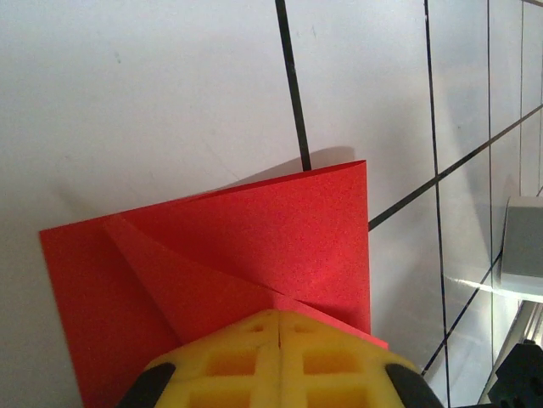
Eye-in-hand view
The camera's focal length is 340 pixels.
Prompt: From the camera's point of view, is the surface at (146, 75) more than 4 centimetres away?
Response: Yes.

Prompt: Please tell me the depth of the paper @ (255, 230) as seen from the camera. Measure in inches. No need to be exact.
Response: That's 3 inches.

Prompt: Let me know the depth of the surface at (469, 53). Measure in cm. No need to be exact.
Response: Close to 20 centimetres.

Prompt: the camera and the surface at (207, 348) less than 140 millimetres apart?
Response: Yes.

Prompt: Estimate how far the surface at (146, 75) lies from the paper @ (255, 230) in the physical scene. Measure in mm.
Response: Estimated: 43 millimetres.

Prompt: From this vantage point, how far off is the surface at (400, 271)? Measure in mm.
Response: About 153 millimetres from the camera.

